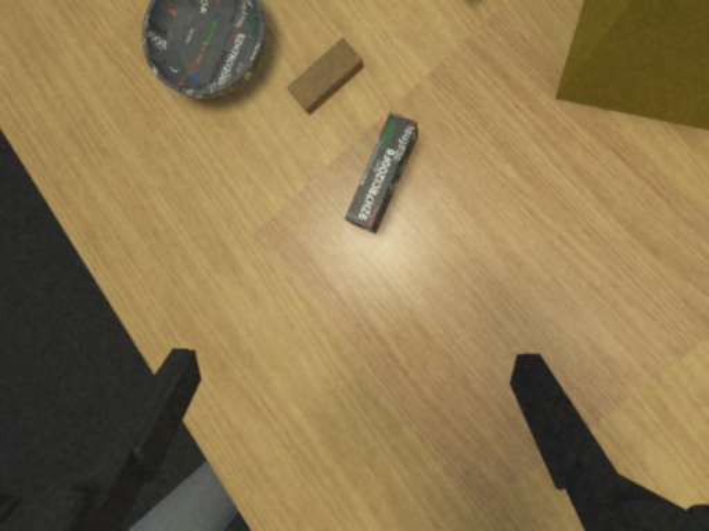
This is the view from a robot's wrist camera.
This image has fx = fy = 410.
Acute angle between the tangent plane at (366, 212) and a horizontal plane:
0 degrees
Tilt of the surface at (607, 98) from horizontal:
90 degrees
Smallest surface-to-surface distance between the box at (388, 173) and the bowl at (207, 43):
120 millimeters
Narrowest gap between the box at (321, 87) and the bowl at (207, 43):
29 millimeters
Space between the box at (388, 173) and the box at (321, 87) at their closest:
57 millimeters
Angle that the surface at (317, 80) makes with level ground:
0 degrees
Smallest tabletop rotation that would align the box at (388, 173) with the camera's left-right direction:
67 degrees
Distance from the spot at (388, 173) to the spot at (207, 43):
209 millimeters
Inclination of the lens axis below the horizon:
81 degrees
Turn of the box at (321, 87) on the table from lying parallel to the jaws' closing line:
40 degrees
